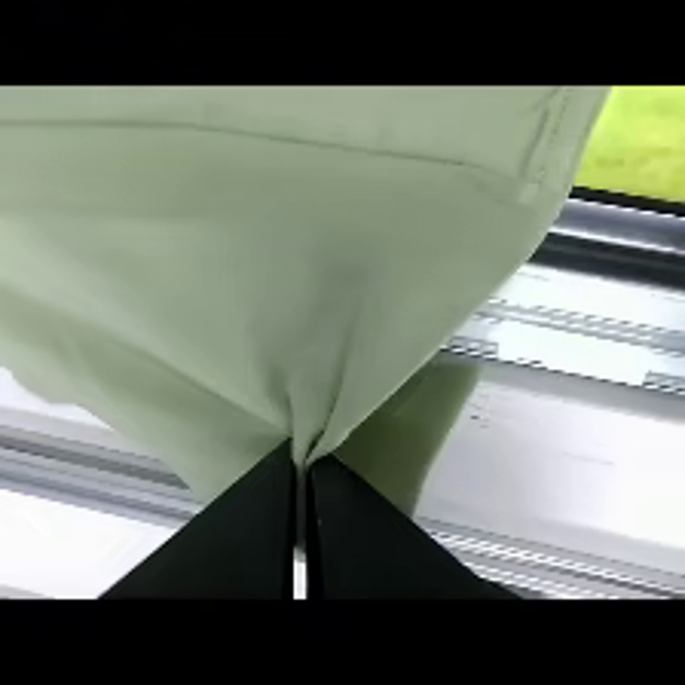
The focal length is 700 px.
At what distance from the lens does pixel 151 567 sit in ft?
0.480

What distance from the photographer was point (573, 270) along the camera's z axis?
0.837ft

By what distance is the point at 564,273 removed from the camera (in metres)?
0.256

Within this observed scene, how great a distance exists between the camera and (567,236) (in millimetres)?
249

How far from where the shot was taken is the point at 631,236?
0.801ft

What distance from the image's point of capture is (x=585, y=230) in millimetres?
247

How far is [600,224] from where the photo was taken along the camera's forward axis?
9.63 inches

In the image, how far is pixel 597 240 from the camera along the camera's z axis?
247 mm

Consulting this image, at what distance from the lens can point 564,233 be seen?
249 millimetres
